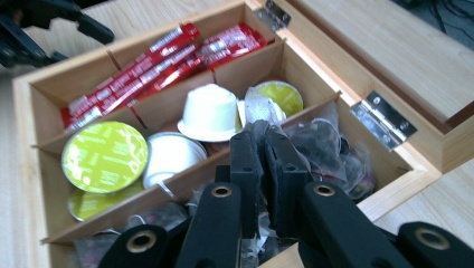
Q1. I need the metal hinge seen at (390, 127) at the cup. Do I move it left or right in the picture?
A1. left

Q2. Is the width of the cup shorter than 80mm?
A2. Yes.

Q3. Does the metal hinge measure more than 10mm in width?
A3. Yes.

